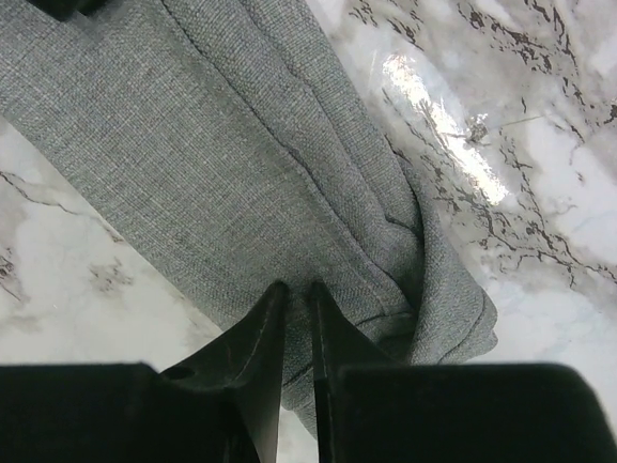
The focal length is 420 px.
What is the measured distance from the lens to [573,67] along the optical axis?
0.12 meters

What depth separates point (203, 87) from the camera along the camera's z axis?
123 mm

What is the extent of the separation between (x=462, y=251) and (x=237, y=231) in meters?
0.08

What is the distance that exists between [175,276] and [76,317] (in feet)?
0.18

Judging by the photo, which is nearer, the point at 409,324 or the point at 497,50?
the point at 497,50

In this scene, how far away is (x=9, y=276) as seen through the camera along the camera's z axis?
0.529ft

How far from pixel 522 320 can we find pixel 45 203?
0.602 ft

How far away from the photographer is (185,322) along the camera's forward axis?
0.17m

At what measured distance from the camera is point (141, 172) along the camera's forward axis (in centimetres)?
13.3

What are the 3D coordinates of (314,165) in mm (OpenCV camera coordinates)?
(2, -20, 130)

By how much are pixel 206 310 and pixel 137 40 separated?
0.297 feet

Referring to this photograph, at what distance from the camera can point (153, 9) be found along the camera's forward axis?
11.3cm

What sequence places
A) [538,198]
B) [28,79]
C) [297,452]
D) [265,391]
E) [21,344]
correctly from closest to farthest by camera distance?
1. [265,391]
2. [28,79]
3. [538,198]
4. [21,344]
5. [297,452]

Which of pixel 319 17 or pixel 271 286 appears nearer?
pixel 319 17

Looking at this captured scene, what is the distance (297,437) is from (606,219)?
0.16m

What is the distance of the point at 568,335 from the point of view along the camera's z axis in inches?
6.53

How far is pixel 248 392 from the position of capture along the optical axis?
7.1 centimetres

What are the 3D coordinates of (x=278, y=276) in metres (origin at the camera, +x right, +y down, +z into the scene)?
(-0.010, 0.016, 0.146)

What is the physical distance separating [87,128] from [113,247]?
0.152ft

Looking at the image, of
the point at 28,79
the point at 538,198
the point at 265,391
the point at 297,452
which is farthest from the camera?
the point at 297,452

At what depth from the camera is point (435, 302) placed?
13.5 cm

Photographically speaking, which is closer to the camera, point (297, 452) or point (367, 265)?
point (367, 265)

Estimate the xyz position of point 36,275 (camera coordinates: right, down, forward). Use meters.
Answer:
(-0.104, 0.017, 0.161)
